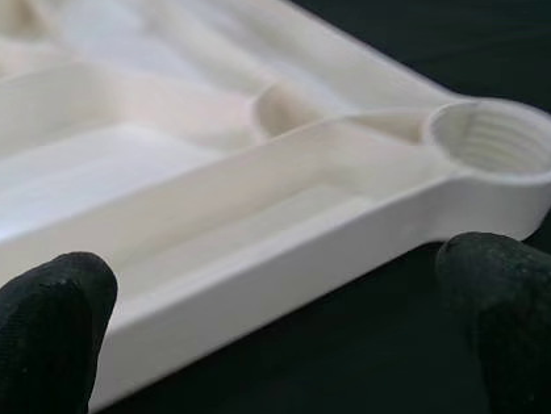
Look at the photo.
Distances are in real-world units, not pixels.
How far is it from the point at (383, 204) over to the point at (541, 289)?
about 0.091m
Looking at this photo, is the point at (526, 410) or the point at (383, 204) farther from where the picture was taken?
the point at (383, 204)
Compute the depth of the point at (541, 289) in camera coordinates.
about 0.077m
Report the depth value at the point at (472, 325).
about 0.091m
